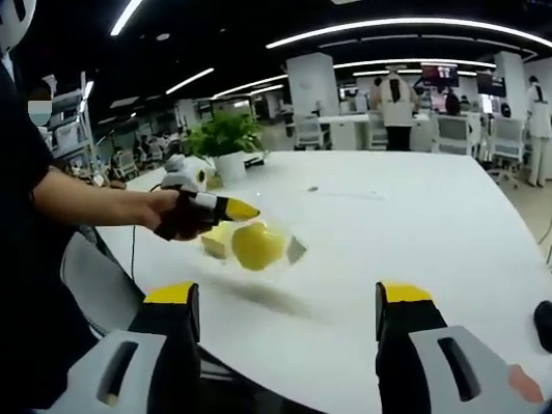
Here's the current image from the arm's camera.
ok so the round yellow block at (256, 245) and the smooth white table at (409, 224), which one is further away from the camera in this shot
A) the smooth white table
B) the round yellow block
A) the smooth white table
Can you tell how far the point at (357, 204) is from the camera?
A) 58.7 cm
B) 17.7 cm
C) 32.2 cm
A) 58.7 cm
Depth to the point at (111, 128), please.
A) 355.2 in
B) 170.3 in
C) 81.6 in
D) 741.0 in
B) 170.3 in
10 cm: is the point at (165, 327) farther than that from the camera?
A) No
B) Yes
A) No
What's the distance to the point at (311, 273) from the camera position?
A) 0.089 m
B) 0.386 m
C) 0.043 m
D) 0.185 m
B) 0.386 m
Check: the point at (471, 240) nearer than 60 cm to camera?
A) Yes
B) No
A) Yes
